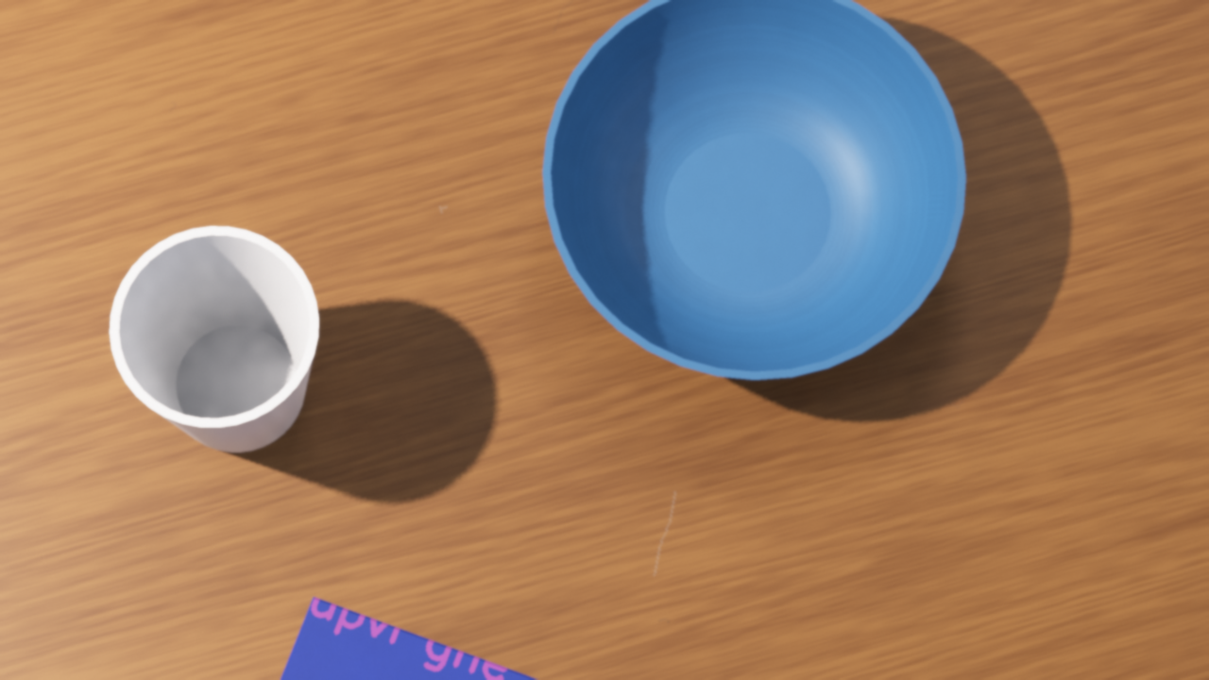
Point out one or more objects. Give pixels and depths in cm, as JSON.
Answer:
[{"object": "cup", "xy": [217, 335], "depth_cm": 126.6}]

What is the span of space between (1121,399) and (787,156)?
6.20 inches

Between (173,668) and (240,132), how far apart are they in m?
0.209

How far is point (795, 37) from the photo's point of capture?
1275mm

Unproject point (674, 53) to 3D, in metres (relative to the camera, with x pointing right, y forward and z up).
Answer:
(0.027, 1.275, 0.109)

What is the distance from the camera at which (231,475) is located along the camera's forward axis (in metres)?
1.257

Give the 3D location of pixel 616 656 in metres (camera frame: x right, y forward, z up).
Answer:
(0.004, 1.240, -0.117)

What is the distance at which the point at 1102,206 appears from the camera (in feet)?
4.225

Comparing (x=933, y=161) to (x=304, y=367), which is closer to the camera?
(x=304, y=367)

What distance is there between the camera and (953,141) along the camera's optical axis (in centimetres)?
124.1

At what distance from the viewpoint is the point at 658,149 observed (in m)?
1.286

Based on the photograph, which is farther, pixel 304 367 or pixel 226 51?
pixel 226 51

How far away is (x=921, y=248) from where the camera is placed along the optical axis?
1.250 metres

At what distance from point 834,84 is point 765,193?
0.049 metres

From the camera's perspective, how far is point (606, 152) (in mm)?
1272

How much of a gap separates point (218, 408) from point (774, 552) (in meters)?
0.215

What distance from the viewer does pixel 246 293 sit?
1.238 meters
